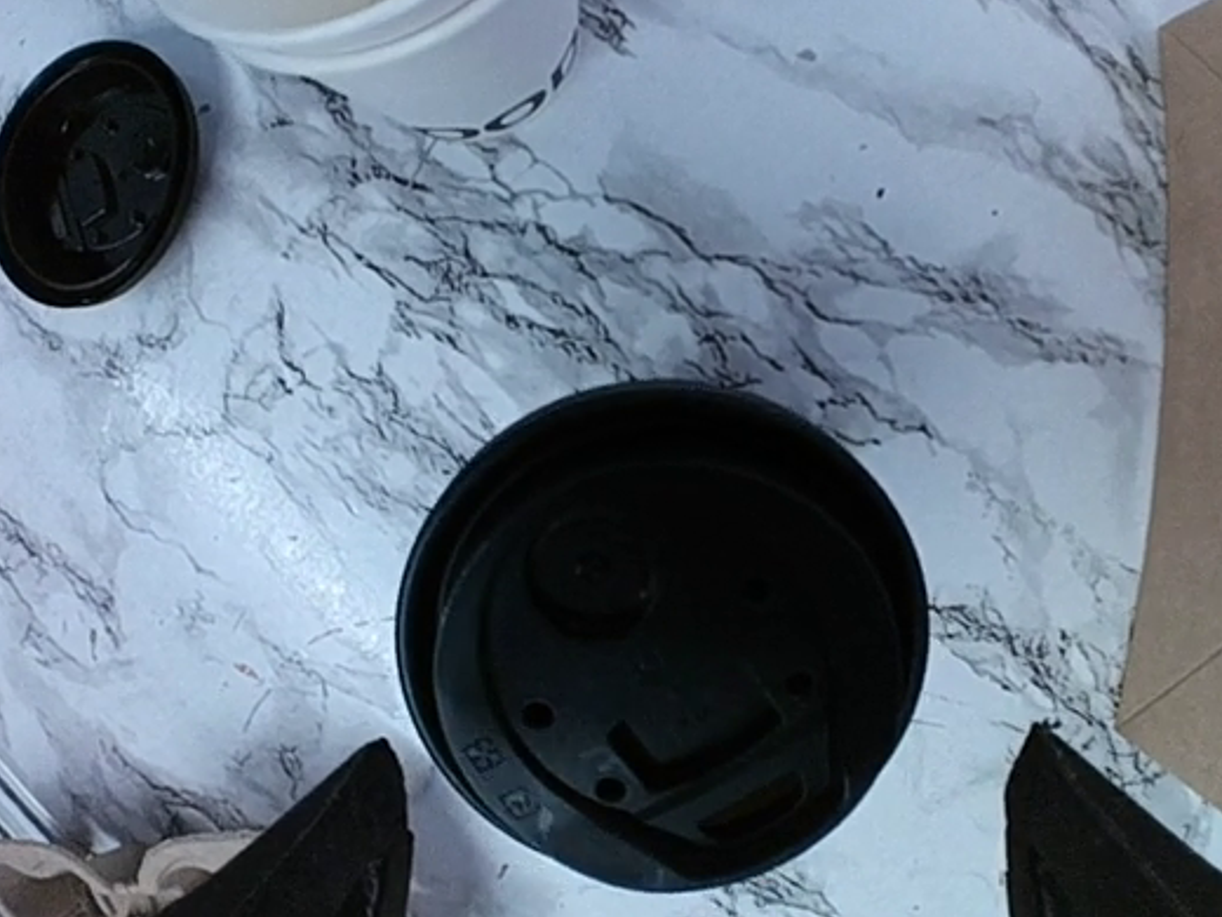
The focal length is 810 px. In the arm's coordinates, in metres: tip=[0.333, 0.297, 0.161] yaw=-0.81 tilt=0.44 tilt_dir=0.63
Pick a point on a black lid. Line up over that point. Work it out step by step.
Black lid: pixel (95, 154)
Going straight down, the gripper lands at: (698, 727)
Gap right in the picture ~ -0.203 m
Gap up in the picture ~ 0.134 m
Picture right, in the arm's axes = (cos(yaw), sin(yaw)) = (cos(-0.81), sin(-0.81)) = (0.689, -0.724)
Picture up, in the arm's axes = (-sin(yaw), cos(yaw)) = (0.724, 0.689)
Move = gap right * picture right + gap up * picture up = -0.203 * (0.689, -0.724) + 0.134 * (0.724, 0.689) = (-0.043, 0.239) m
New position = tip + move = (0.333, 0.297) + (-0.043, 0.239) = (0.290, 0.536) m
Distance to move = sqrt((-0.043)**2 + 0.239**2) = 0.243 m
Lined up to begin with (within 0.02 m)? 0.243 >= 0.02, so no
